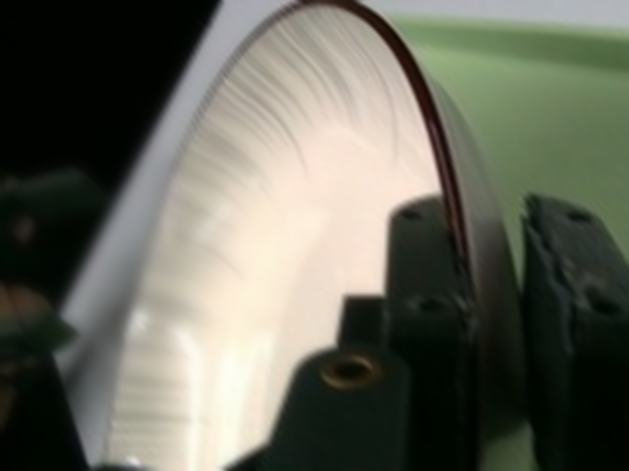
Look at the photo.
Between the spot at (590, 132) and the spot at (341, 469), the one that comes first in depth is the spot at (341, 469).
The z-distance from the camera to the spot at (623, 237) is 17.2 centimetres.
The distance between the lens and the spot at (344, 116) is 16.8 centimetres.
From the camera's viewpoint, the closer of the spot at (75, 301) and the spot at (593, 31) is the spot at (593, 31).
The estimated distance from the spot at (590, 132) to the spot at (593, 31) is 2.8 centimetres.
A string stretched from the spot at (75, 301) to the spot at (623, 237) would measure 44.2 centimetres.
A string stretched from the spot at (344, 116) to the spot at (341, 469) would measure 11.9 centimetres.
